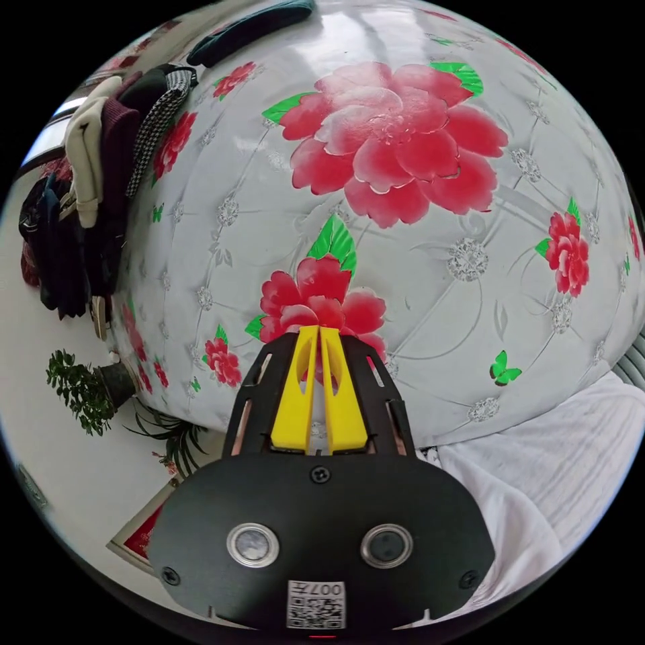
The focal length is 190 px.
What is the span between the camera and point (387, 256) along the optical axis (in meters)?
0.16

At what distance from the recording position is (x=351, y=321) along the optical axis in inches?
7.49

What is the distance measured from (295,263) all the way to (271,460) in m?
0.18

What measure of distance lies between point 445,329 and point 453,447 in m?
0.17

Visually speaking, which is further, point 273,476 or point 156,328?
point 156,328

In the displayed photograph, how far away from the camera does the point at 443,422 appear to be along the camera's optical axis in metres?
0.18

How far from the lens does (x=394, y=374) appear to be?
188 mm

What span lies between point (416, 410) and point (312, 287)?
18.0 cm

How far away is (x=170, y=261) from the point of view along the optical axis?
266mm

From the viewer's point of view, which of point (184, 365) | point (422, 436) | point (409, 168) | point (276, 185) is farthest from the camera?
point (184, 365)

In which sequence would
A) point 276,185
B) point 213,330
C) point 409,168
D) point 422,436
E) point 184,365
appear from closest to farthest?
point 409,168
point 276,185
point 422,436
point 213,330
point 184,365

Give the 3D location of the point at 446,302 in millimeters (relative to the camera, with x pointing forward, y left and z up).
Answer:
(151, -112, 23)

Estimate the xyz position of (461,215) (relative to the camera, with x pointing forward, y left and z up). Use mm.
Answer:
(121, -119, 98)

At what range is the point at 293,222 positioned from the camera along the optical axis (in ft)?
0.57

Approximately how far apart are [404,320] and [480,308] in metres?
0.08

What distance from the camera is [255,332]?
9.49 inches

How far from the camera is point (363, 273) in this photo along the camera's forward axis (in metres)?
0.17

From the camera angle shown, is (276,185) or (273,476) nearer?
(273,476)

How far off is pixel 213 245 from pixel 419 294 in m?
0.26

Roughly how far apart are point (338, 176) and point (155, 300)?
17.67 inches

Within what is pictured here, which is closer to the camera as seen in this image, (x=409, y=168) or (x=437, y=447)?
(x=409, y=168)

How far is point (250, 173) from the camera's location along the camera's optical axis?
168mm

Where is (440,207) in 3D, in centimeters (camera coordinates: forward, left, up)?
(12.5, -10.1, 10.5)
